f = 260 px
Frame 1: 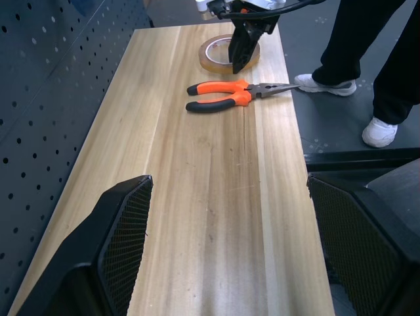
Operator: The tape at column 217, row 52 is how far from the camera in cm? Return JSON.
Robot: {"answer_cm": 46}
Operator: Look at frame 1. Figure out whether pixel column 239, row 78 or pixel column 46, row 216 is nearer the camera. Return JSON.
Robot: {"answer": "pixel column 46, row 216"}
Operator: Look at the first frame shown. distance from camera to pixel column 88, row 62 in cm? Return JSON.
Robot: {"answer_cm": 38}
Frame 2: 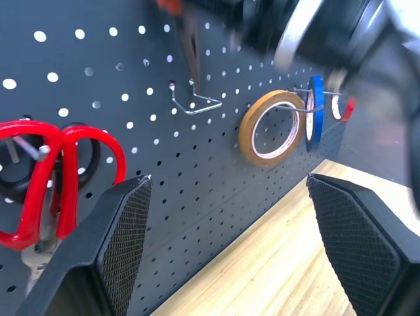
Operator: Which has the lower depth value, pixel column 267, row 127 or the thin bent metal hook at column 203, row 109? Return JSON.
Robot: {"answer": "thin bent metal hook at column 203, row 109"}
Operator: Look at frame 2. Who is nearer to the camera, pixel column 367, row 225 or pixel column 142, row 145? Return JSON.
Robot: {"answer": "pixel column 367, row 225"}
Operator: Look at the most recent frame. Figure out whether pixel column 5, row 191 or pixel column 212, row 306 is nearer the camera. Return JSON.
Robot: {"answer": "pixel column 5, row 191"}
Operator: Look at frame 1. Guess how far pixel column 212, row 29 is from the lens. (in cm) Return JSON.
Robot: {"answer_cm": 51}
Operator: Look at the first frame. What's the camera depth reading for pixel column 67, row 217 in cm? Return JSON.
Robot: {"answer_cm": 29}
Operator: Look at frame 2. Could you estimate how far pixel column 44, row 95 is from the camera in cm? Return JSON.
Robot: {"answer_cm": 16}
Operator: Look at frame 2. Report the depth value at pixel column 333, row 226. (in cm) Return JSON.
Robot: {"answer_cm": 9}
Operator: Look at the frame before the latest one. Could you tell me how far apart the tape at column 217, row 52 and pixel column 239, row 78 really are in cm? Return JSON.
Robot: {"answer_cm": 8}
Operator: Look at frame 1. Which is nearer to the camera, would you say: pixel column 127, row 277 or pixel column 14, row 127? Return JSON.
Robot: {"answer": "pixel column 127, row 277"}
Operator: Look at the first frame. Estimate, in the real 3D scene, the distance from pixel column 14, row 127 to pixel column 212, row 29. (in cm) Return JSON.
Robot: {"answer_cm": 40}
